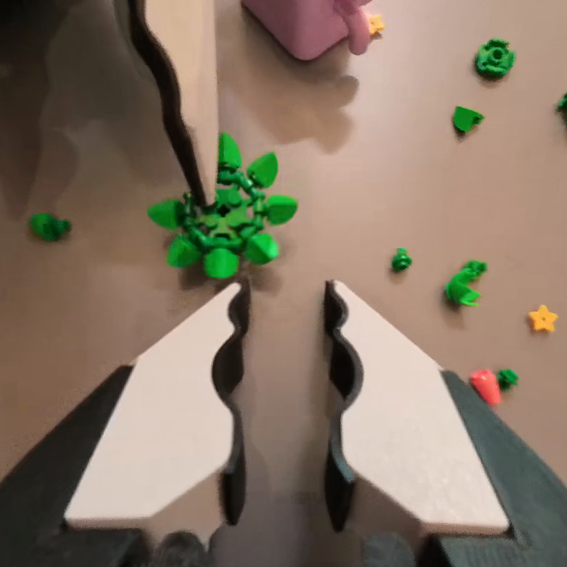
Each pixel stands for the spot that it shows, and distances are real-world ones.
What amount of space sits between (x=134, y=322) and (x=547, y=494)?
13.5cm

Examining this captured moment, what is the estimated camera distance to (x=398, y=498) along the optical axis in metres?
0.063

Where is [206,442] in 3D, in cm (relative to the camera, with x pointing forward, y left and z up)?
(7.3, 1.4, -2.9)

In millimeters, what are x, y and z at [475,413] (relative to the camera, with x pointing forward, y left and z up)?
(79, -38, -26)

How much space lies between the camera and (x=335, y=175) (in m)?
0.172

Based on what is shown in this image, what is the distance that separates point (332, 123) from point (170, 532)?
0.528 ft

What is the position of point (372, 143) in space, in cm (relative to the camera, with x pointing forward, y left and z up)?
(17.6, -3.7, 5.6)

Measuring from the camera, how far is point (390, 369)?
0.299ft

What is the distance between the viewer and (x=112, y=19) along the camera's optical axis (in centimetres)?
19.0

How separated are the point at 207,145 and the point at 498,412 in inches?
5.39

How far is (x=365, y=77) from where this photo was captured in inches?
7.25

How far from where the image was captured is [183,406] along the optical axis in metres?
0.081

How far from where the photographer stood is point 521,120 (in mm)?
179

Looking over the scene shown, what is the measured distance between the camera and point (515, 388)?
149 mm

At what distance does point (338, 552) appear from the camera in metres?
0.133
